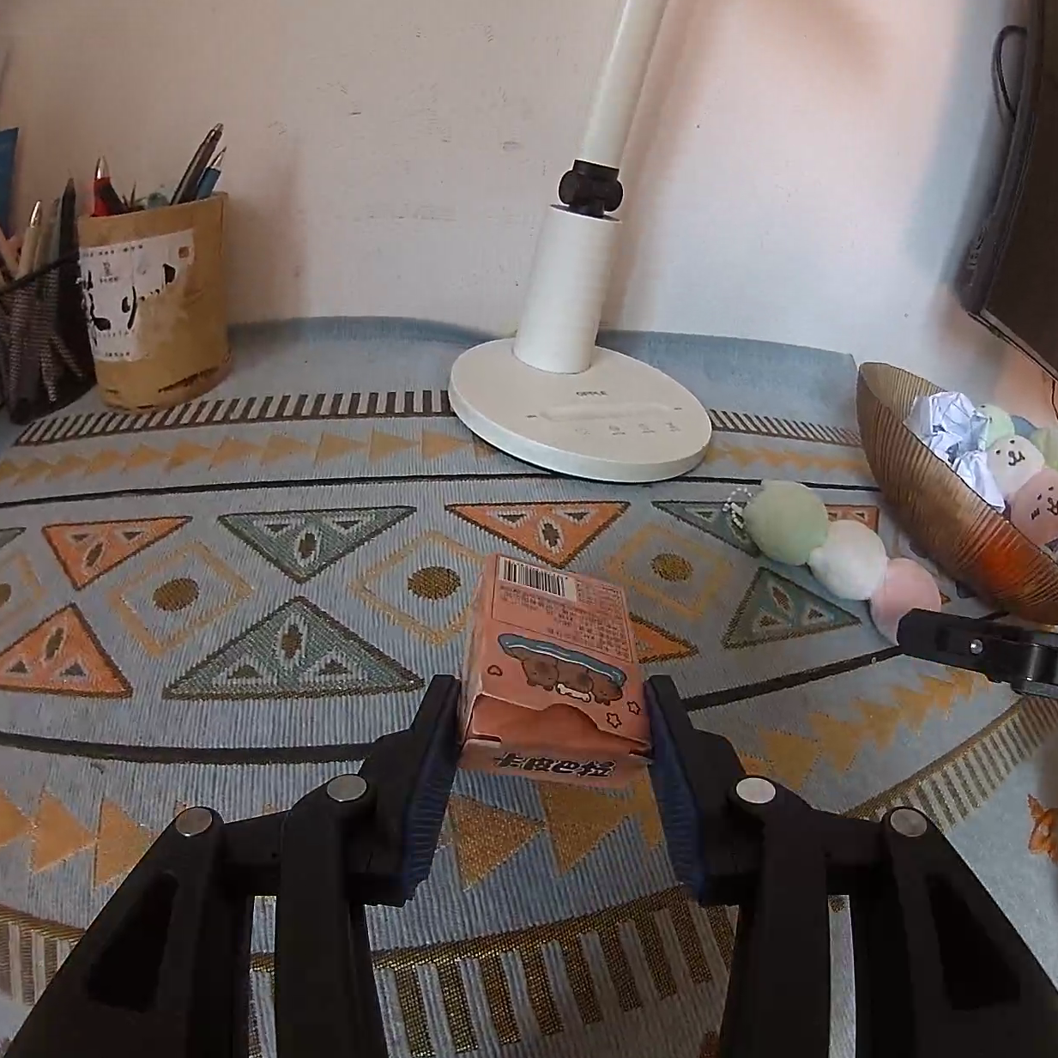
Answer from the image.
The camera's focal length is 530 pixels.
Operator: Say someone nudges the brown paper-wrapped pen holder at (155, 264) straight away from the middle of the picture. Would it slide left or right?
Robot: left
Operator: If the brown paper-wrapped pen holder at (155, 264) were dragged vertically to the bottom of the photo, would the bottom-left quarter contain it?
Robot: yes
